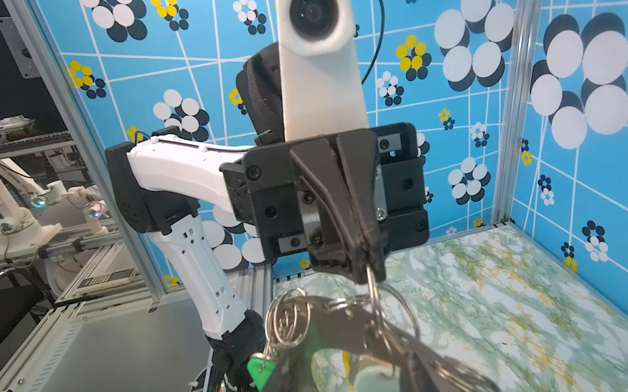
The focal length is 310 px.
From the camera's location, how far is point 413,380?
0.250 feet

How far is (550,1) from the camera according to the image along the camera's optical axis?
64.9cm

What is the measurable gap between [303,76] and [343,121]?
0.107 feet

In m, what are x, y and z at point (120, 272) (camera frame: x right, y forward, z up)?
(-0.567, 1.000, -0.213)

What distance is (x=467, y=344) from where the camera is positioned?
59.2 centimetres

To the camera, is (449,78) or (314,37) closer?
(314,37)

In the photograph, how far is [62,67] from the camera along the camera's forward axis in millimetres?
666

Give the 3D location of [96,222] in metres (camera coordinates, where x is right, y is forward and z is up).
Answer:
(-0.749, 1.183, -0.086)

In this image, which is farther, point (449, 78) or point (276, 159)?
point (449, 78)

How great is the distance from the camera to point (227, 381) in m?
0.61

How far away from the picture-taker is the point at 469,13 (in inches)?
27.33

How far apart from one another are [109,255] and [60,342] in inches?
12.79

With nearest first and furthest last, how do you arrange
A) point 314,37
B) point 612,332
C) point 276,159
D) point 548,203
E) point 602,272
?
1. point 314,37
2. point 276,159
3. point 612,332
4. point 602,272
5. point 548,203

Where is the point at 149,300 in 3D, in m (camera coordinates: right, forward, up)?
(-0.428, 0.882, -0.258)

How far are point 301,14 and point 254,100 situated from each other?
0.409ft

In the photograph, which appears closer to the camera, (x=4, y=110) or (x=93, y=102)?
(x=93, y=102)

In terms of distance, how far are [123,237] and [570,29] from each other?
111.8cm

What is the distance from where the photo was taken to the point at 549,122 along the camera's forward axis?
0.71 metres

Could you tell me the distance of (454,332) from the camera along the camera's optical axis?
24.34 inches

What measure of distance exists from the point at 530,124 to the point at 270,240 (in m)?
0.87

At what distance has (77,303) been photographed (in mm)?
923

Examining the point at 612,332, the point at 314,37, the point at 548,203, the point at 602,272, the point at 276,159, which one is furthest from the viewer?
the point at 548,203

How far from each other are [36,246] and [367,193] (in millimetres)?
1407
